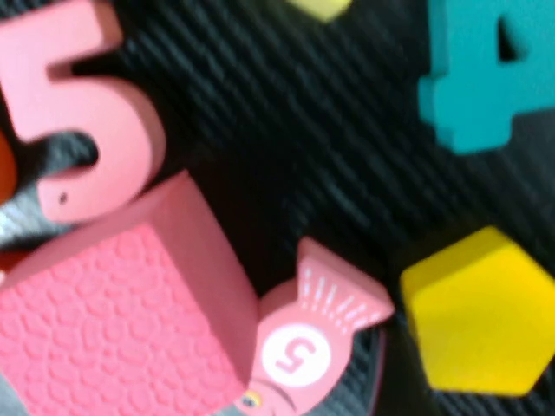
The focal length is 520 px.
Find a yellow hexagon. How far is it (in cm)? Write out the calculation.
Position in the image: (481, 312)
Edges: (477, 223), (477, 393)
Apparent span = 393 - 223 = 170 px
Physical span ~ 3.9 cm
Depth = focal length * physical span / apparent span = 520 * 3.9 / 170 = 11.9 cm
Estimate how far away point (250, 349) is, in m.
0.102
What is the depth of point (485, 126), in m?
0.104
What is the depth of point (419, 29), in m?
0.108
